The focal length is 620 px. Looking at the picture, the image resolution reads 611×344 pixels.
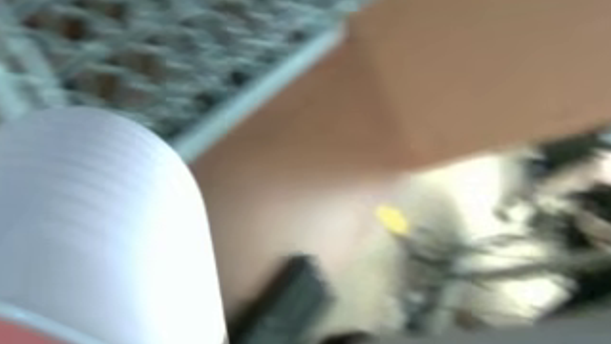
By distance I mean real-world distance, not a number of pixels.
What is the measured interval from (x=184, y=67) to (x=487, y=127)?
486 mm

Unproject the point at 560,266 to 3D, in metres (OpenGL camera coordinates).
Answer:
(1.170, -0.440, -3.032)

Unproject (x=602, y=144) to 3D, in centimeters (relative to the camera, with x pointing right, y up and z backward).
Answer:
(150.9, 14.2, -337.8)

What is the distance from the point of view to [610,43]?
77.6 centimetres

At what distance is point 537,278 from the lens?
299.5 cm

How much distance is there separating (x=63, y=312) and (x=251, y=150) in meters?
0.59

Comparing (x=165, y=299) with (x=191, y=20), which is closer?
(x=165, y=299)

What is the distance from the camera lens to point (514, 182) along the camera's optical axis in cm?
354.4

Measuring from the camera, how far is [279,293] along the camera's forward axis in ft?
1.98

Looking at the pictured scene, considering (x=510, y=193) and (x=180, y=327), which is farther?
(x=510, y=193)

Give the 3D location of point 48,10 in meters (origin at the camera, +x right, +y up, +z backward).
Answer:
(-0.206, 0.129, -0.476)

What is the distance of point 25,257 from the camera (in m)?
0.06

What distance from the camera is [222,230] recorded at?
1.926 ft

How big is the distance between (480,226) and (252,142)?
2784mm

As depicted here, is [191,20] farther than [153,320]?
Yes

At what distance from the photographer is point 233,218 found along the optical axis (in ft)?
1.98

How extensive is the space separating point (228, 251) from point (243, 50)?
0.696 ft

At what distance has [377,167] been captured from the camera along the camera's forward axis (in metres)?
0.85

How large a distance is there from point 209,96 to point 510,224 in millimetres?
3119

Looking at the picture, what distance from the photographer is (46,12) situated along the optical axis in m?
0.47

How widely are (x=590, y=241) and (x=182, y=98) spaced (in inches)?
121.13

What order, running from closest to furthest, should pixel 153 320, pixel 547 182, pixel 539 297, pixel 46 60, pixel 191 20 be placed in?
1. pixel 153 320
2. pixel 46 60
3. pixel 191 20
4. pixel 539 297
5. pixel 547 182

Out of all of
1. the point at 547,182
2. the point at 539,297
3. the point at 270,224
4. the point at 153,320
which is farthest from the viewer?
the point at 547,182
